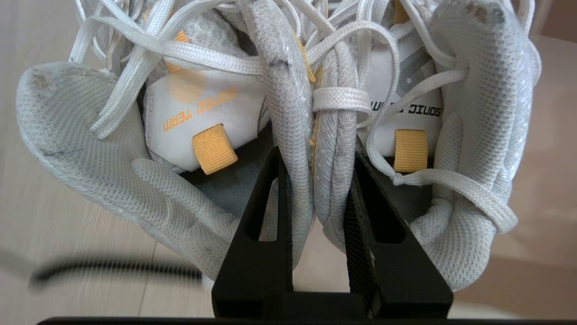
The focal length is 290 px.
The image puts the point at 165,255 at a depth of 40 centimetres.
